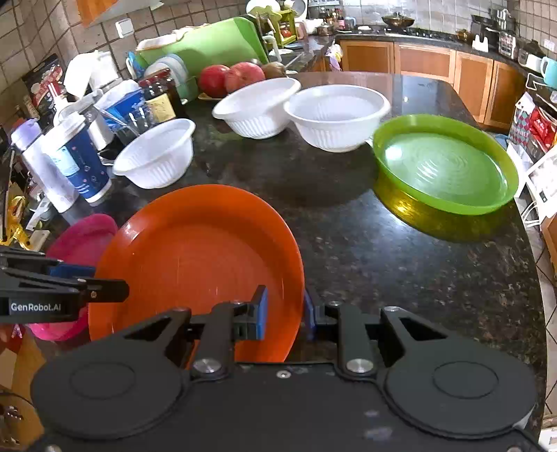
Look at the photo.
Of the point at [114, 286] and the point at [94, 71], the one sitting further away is the point at [94, 71].
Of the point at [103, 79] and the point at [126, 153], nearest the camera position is the point at [126, 153].
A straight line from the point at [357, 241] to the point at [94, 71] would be 64 centimetres long.
